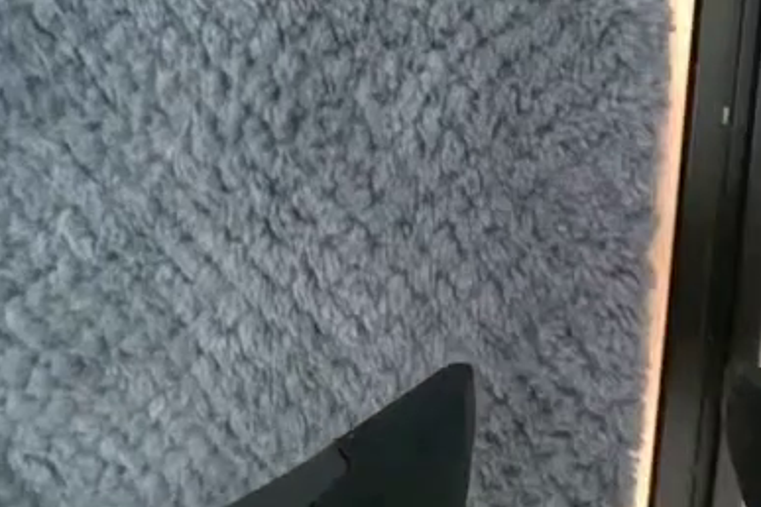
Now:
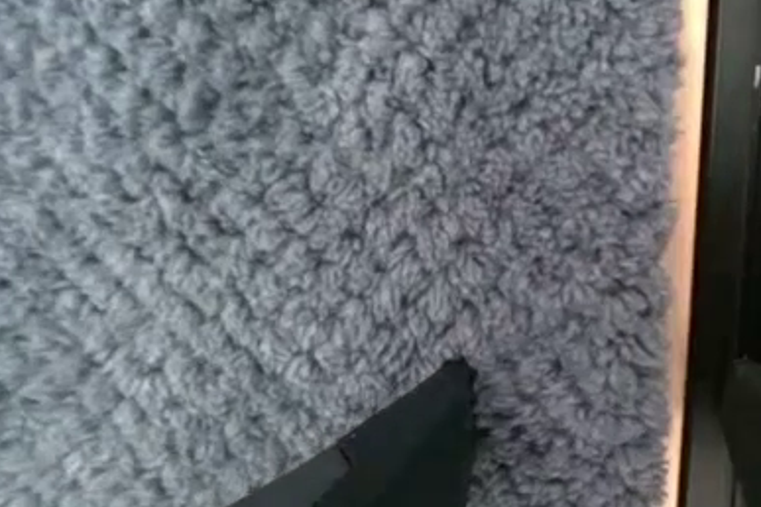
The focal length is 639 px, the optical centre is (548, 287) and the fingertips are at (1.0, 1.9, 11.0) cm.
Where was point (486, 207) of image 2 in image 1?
[512, 204]
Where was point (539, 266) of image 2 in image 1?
[556, 253]
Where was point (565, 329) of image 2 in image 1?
[575, 302]
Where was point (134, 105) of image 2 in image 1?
[238, 116]
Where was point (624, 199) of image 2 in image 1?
[624, 203]
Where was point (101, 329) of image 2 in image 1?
[190, 295]
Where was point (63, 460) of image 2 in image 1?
[149, 404]
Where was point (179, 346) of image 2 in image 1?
[253, 311]
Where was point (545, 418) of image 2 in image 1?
[557, 377]
